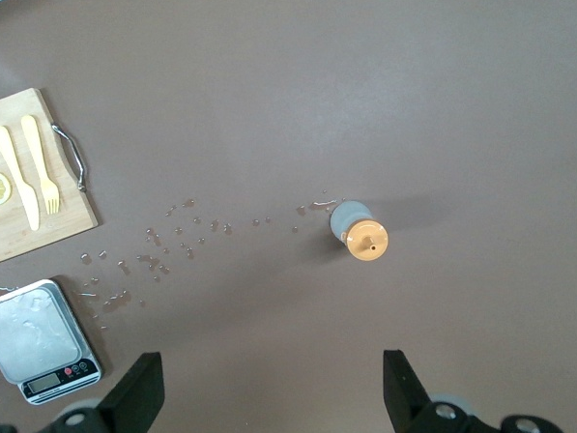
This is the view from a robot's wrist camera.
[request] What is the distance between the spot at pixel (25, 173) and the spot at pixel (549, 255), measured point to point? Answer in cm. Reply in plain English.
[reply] The distance is about 89.3 cm.
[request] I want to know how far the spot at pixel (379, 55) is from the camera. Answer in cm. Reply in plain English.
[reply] The camera is 59.3 cm from the spot at pixel (379, 55).
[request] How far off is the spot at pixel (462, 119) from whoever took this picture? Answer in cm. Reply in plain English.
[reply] The depth is 60.3 cm.
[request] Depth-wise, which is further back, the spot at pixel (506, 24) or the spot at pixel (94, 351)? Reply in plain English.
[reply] That's the spot at pixel (94, 351).
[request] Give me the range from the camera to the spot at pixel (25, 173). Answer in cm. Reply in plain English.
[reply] Estimated at 61.8 cm.
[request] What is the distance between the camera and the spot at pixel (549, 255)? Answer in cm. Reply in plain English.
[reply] Close to 63.1 cm.
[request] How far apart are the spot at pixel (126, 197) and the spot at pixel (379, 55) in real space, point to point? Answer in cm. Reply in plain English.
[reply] Around 47.9 cm.
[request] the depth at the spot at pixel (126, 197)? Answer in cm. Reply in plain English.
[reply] The spot at pixel (126, 197) sits about 64.0 cm away.
